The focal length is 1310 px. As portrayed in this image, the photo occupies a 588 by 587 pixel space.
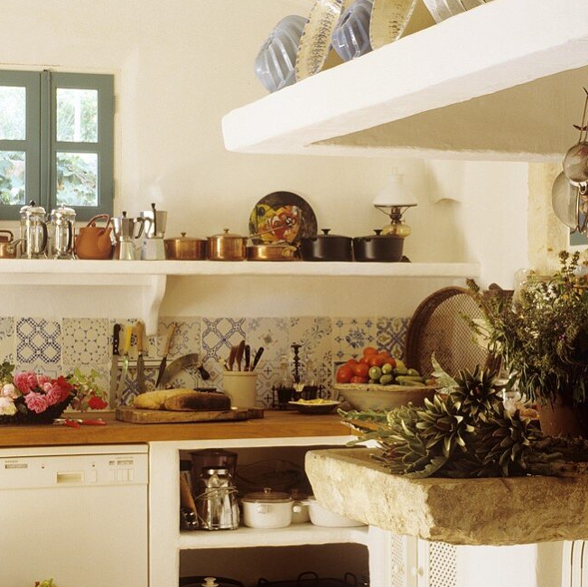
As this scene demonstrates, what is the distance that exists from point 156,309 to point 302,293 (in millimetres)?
798

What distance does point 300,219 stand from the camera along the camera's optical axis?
6636 mm

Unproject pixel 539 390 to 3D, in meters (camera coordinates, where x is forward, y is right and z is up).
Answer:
(3.68, 0.69, -0.27)

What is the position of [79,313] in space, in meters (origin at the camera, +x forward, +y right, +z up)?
(6.42, -1.05, -0.10)

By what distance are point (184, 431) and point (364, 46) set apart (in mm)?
2483

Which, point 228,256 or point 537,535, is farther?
point 228,256

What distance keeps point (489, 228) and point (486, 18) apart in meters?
3.48

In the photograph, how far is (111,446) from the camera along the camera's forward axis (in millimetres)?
5640

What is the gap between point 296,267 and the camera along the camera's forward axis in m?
6.32

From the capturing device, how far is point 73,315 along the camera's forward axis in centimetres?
641

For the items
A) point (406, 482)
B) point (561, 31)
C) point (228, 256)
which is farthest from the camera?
point (228, 256)

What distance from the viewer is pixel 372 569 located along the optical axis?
5.83m

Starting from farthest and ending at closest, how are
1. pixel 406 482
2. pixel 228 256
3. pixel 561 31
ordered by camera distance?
pixel 228 256 > pixel 406 482 > pixel 561 31

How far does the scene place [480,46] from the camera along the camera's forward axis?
2.96 meters

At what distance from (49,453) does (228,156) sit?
73.7 inches

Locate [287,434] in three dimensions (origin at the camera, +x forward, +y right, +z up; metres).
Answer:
(5.85, -0.03, -0.63)

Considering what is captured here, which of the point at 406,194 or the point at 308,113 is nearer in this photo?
the point at 308,113

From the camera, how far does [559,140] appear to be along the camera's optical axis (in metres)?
4.55

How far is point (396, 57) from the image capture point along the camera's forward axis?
132 inches

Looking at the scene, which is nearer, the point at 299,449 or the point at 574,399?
the point at 574,399

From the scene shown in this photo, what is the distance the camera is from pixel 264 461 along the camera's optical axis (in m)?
6.55

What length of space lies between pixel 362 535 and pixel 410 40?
318cm

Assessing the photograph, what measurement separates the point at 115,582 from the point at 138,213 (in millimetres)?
1840
